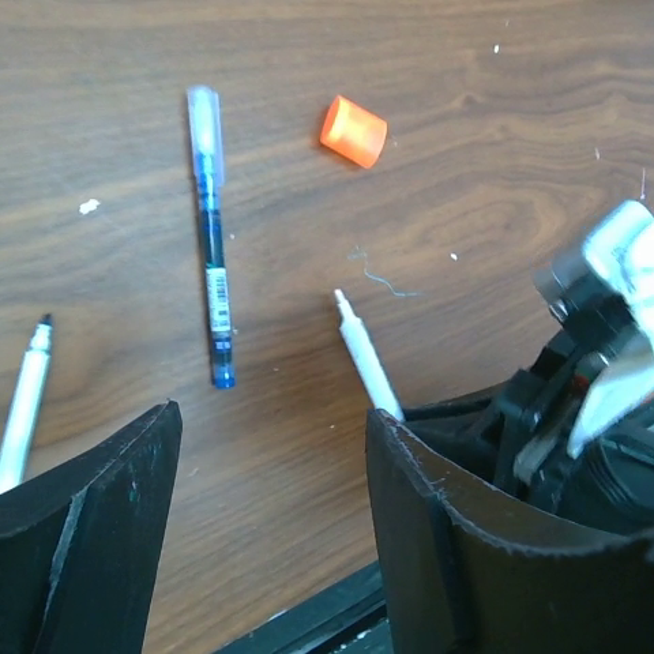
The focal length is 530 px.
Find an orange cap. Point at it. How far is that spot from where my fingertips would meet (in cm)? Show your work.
Where the fingertips would meet: pixel (270, 419), depth ≈ 14.8 cm
Orange cap: pixel (353, 132), depth ≈ 27.6 cm
Ahead = object depth - fingertip depth = 27.6 - 14.8 = 12.8 cm
Right of the fingertips ≈ 3.6 cm
Down from the fingertips ≈ -12.8 cm
Distance = sqrt(ahead^2 + right^2 + down^2) = sqrt(12.8^2 + 3.6^2 + (-12.8)^2) = 18.5 cm
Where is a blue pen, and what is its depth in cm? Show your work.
Location: (205, 123)
Edge pixels: (202, 86), (223, 387)
Apparent span = sqrt((223 - 202)^2 + (387 - 86)^2) = 302 px
Physical span ≈ 14.2 cm
Distance = focal length * physical span / apparent span = 530 * 14.2 / 302 = 24.9 cm
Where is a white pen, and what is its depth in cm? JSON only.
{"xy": [8, 476], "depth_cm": 21.6}
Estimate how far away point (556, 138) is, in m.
0.372
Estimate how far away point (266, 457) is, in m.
0.277
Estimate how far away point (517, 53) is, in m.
0.350
